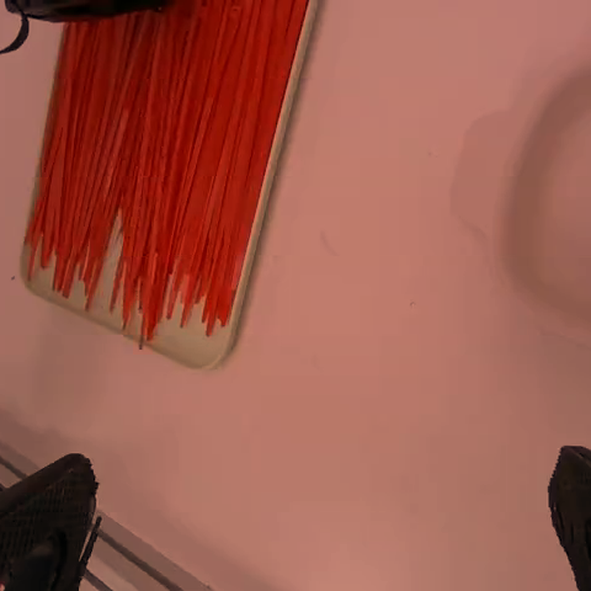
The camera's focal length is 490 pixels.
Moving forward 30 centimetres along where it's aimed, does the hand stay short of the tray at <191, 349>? No
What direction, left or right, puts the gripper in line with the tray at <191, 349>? Left
